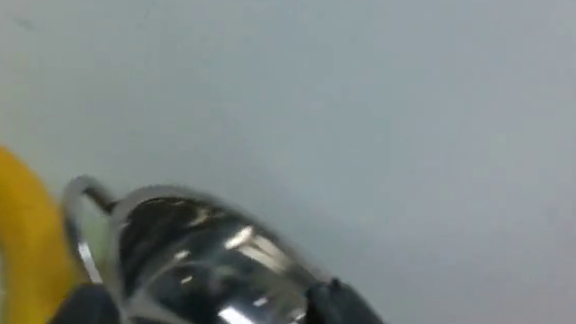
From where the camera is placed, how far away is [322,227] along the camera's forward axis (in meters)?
0.621

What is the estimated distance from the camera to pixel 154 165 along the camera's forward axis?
0.582 meters

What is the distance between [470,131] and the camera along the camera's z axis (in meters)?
0.599

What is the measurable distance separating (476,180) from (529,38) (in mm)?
101

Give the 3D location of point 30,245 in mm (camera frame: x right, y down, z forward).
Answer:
(-130, 42, 463)

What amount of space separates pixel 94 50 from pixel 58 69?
0.025 meters

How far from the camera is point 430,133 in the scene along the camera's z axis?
597 millimetres

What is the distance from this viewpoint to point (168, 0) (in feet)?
1.738

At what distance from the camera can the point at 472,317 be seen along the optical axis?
67.8cm

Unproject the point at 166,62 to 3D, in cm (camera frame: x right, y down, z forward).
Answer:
(-7.3, -6.0, 54.9)

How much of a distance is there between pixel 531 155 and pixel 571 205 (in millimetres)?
51

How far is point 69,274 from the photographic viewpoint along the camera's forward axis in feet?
1.470

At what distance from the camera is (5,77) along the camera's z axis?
1.771 feet

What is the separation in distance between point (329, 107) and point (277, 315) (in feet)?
0.441

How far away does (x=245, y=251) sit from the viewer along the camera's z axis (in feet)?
1.893

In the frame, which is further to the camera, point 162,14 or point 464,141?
point 464,141

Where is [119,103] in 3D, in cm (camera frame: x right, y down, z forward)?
(-10.2, -3.6, 55.8)

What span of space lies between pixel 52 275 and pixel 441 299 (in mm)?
313

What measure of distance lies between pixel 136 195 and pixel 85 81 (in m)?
0.101

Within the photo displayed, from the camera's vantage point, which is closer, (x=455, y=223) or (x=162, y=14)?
(x=162, y=14)
